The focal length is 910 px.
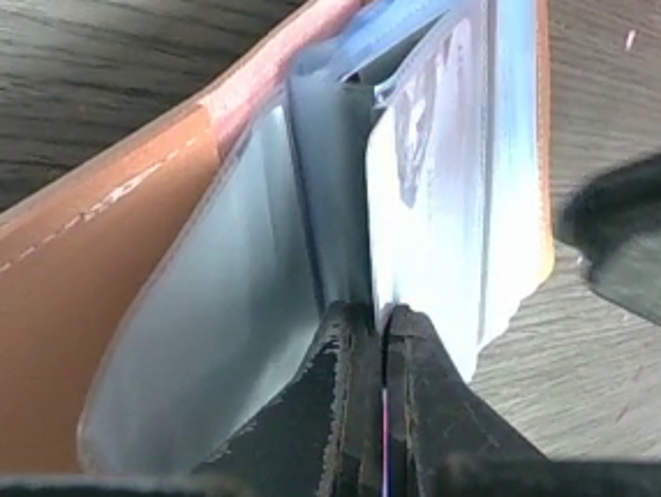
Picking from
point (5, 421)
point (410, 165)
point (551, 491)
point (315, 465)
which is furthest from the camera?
point (410, 165)

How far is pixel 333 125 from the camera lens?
0.133m

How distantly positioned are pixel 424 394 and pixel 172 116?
0.174 ft

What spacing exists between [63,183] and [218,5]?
3.8 centimetres

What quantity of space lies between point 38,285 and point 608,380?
0.225m

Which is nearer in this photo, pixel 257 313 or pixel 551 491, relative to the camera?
pixel 551 491

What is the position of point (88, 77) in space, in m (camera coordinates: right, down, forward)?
(-0.033, -0.023, 0.126)

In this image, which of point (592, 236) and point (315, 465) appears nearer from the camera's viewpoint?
point (315, 465)

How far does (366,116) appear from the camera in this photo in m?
0.131

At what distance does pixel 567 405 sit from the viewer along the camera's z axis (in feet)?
0.911

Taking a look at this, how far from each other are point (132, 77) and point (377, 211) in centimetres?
4.0

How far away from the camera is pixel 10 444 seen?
12.0 centimetres

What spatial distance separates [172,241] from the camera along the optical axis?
5.08 inches

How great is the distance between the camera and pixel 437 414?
96 millimetres

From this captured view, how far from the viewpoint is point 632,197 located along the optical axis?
140 millimetres

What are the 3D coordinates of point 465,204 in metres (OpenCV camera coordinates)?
(0.026, -0.008, 0.172)

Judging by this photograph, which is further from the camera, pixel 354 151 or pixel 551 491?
pixel 354 151

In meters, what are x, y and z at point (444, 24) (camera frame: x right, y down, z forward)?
(0.019, -0.038, 0.150)

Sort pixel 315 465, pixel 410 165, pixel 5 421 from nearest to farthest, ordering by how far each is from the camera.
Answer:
pixel 315 465 < pixel 5 421 < pixel 410 165

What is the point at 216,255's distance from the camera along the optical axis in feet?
0.424

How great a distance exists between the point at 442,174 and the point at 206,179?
47 millimetres

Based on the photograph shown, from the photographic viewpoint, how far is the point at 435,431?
92mm
